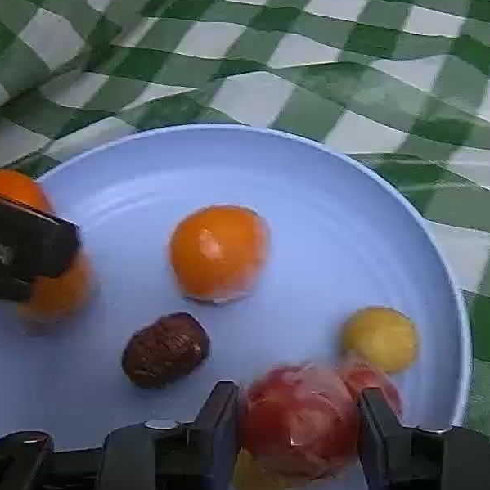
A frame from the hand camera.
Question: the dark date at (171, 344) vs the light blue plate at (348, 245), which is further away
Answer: light blue plate

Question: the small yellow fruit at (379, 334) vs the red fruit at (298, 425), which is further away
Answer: small yellow fruit

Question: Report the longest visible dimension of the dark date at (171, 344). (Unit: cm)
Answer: 3.2

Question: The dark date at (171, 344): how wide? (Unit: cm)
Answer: 2.2

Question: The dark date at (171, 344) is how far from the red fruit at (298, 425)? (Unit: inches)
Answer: 3.5

